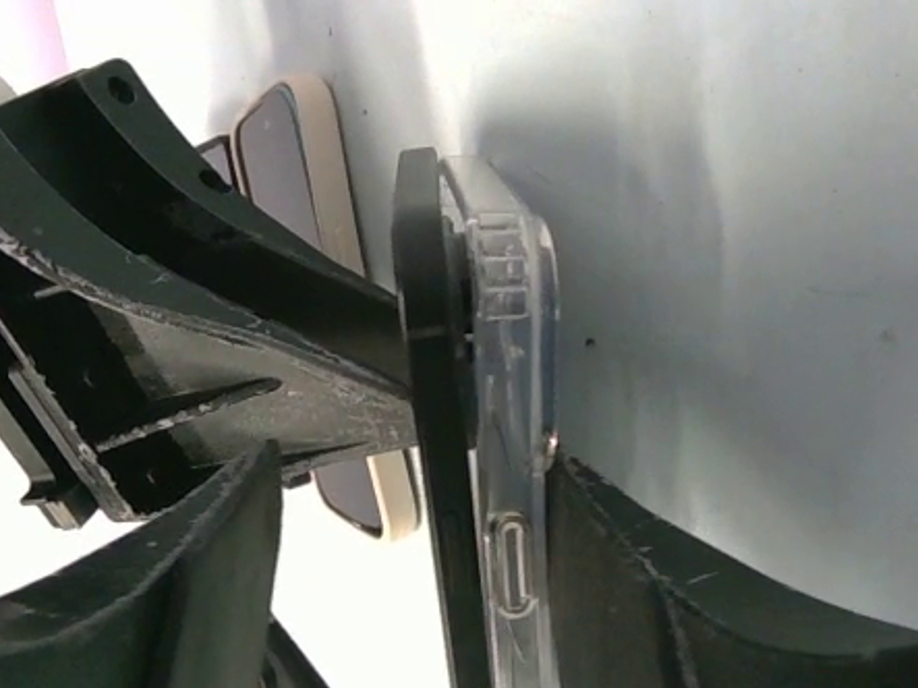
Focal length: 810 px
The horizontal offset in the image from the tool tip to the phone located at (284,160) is 4.0 centimetres left.
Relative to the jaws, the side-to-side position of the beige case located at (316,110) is 2.8 centimetres left.
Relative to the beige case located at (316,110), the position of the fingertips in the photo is lower.
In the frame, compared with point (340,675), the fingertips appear higher.
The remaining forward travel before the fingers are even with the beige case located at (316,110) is 12.7 centimetres.
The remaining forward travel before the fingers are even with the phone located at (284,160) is 12.8 centimetres.
